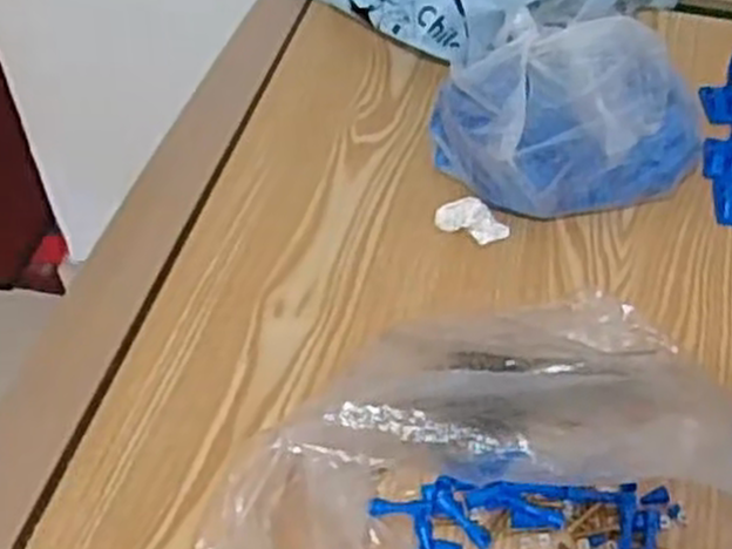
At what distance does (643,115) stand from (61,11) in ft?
2.930

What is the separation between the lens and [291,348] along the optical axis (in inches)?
24.27

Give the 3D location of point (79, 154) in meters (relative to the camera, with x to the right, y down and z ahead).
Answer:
(-0.403, -0.173, 1.385)

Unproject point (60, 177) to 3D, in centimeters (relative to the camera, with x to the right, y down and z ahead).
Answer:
(-43.5, -14.2, 141.1)

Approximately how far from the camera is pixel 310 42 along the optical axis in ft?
2.759

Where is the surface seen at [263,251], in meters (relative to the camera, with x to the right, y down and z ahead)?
(-0.070, -0.017, 0.672)

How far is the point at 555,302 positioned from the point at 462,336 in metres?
0.091

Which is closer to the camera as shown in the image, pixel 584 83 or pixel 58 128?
pixel 584 83

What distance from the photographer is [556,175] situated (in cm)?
62.5

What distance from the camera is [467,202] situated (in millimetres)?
664

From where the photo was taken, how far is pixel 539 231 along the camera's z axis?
677 mm

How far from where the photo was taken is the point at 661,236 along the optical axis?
2.205 ft

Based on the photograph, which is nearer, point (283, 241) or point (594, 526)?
point (594, 526)

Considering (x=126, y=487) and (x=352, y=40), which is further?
(x=352, y=40)

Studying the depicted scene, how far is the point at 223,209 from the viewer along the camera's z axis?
704 mm

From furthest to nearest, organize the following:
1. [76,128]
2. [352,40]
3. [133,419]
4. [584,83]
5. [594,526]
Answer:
[76,128] → [352,40] → [584,83] → [133,419] → [594,526]

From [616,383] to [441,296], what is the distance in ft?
0.576

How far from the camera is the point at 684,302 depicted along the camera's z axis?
0.632m

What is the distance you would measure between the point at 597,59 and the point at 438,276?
0.200 meters

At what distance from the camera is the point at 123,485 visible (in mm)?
561

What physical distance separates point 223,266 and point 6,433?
167mm

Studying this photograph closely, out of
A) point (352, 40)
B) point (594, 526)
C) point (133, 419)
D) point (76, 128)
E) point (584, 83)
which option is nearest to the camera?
point (594, 526)

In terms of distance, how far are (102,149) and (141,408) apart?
0.863m
